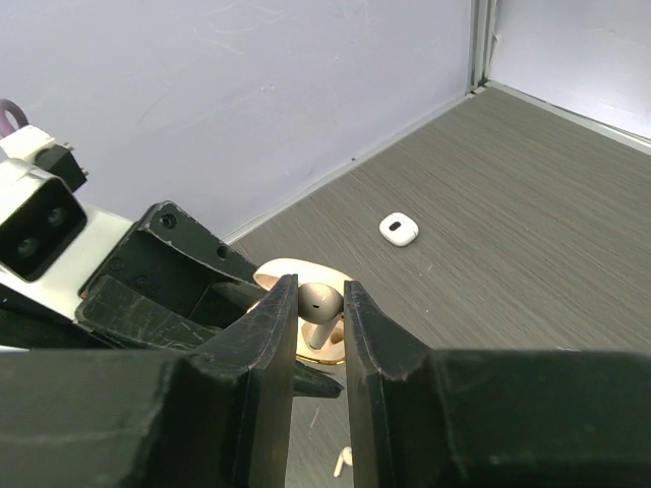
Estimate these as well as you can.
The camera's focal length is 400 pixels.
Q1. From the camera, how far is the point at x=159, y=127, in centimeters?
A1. 55.7 cm

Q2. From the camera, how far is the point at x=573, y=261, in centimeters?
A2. 50.0 cm

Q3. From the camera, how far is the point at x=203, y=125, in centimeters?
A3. 58.9 cm

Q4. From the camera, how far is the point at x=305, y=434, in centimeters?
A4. 44.1 cm

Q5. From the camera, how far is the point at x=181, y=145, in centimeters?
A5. 59.0 cm

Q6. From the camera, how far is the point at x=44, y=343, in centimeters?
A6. 22.7 cm

